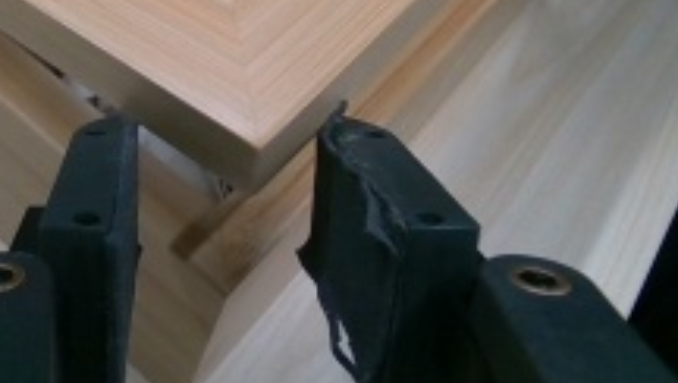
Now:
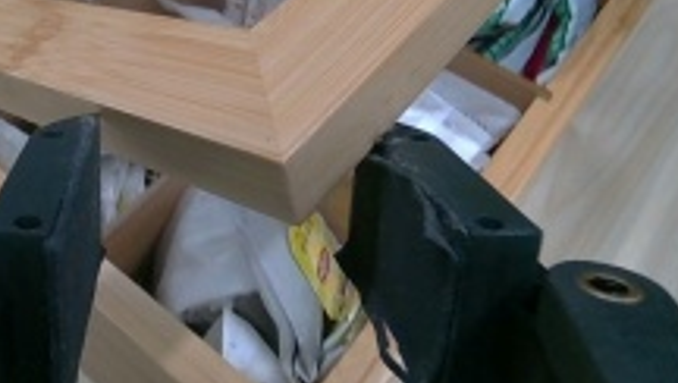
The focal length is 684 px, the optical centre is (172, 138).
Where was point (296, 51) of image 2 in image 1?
moved
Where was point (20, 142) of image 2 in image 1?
out of view
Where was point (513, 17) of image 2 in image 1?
out of view
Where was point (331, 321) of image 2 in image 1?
hidden
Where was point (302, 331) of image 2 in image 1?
hidden
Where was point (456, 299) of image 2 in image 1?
on the gripper
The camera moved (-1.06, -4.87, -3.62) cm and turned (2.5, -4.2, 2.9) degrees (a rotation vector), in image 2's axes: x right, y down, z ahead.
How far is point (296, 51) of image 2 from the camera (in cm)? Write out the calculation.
Match in image 1: it moved, so can't triangulate
Depth: about 10.7 cm
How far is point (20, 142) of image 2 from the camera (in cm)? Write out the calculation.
Match in image 1: out of view, so can't triangulate
Depth: about 21.0 cm
